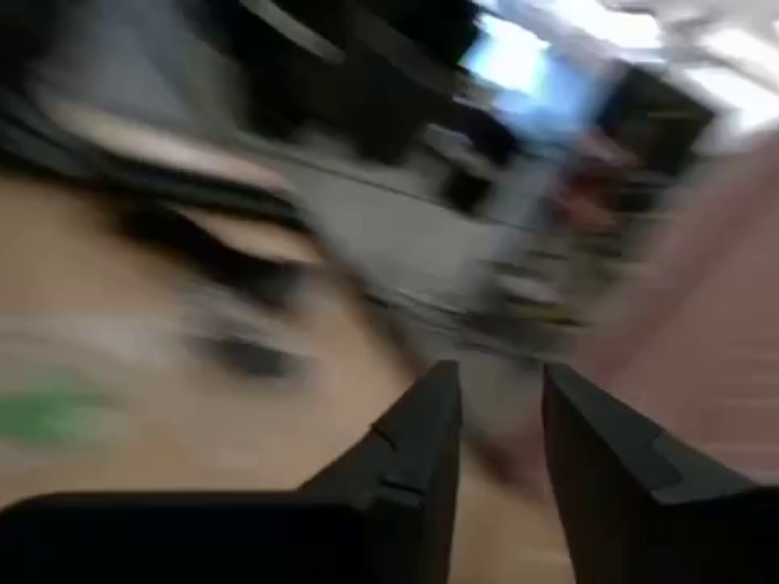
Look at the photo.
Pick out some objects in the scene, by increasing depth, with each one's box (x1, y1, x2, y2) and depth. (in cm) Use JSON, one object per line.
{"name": "black plastic object", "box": [204, 336, 292, 378], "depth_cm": 49.4}
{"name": "black plastic object", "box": [120, 203, 305, 307], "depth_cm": 56.7}
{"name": "black plastic object", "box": [596, 65, 716, 178], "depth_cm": 258.9}

